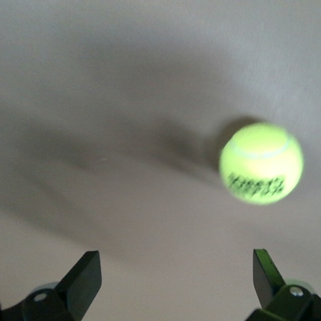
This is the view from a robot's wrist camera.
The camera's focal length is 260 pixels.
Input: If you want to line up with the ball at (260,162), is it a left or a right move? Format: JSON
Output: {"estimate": "right"}
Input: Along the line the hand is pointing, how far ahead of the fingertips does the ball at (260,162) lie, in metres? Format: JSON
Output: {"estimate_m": 0.032}
